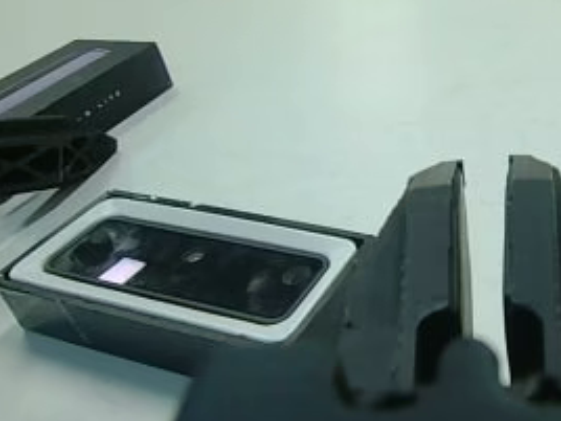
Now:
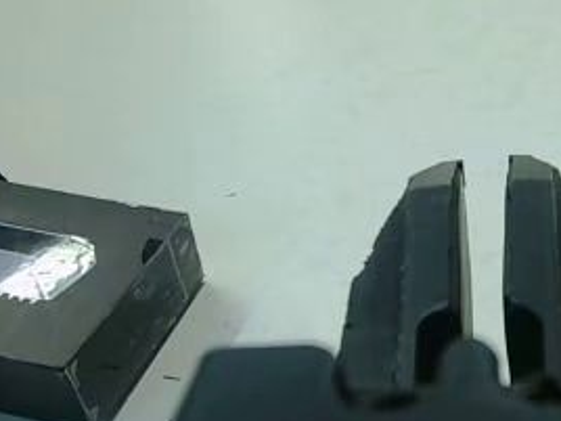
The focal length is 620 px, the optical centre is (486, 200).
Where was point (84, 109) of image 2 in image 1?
[269, 108]
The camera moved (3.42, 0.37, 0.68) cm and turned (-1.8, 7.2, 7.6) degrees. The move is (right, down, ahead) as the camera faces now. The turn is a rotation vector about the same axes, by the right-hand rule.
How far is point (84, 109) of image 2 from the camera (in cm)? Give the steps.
In image 1: (269, 108)
Lens distortion: small
Without the rotation = (269, 108) rotated by (1.8, -7.2, -7.6) degrees = (163, 119)
Disparity in x = 163 − 84 = 79 px
Pixels from centre = 163 − 486 = -323 px
Depth = (focal length × move right − pixels from centre × move ahead) / disparity = (620 × 3.42 − (-323) × 0.68) / 79 = (2120.4 − (-219.64)) / 79 = 2340.04 / 79 = 29.6 cm
